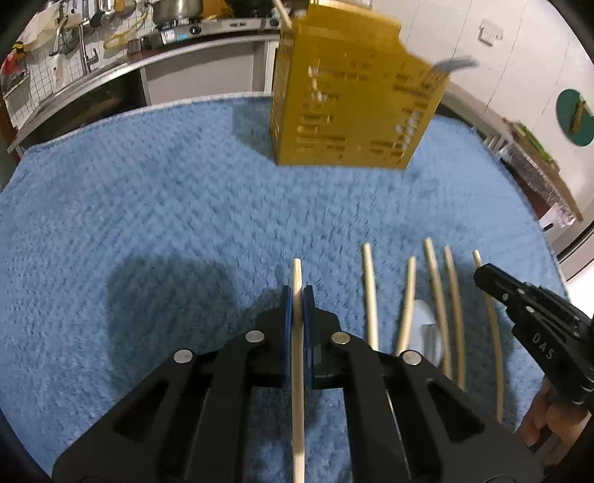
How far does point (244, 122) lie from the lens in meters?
0.249

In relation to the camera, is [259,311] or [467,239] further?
[467,239]

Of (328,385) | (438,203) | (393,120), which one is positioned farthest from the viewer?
(438,203)

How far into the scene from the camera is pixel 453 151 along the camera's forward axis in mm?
312

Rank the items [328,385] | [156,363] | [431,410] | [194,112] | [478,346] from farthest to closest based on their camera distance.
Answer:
[194,112] → [478,346] → [156,363] → [328,385] → [431,410]

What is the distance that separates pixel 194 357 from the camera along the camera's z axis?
0.060m

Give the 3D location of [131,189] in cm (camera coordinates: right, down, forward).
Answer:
(-15.5, -4.5, 17.1)

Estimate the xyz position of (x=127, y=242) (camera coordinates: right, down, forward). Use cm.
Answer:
(-13.2, 0.4, 14.4)

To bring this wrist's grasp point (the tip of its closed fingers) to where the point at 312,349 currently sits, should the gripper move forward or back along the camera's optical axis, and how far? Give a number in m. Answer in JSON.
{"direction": "back", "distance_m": 0.059}

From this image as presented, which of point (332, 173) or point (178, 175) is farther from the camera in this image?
point (332, 173)

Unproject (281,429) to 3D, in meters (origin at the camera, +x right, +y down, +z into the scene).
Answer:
(-0.008, 0.109, 0.096)

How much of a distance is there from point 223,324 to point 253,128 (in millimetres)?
213

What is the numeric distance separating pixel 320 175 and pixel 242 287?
0.128m

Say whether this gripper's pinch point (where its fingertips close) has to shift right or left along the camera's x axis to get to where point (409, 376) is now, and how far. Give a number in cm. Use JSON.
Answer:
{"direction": "right", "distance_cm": 3.3}

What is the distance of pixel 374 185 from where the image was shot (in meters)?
0.215

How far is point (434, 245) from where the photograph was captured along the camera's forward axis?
7.28 inches

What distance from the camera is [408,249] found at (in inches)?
7.00

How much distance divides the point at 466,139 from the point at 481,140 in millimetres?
86

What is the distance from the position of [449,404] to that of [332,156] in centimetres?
21.2

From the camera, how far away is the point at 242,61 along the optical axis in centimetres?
85.2

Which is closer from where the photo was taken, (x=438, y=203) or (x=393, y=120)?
(x=393, y=120)

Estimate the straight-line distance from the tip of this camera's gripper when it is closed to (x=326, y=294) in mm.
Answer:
27

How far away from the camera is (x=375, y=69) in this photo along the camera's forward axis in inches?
5.39

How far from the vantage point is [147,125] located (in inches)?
9.12

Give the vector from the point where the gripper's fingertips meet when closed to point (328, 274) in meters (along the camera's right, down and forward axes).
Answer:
(0.022, -0.009, 0.025)

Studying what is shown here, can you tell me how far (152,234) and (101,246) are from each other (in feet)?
0.168

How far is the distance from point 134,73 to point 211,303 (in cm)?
94.9
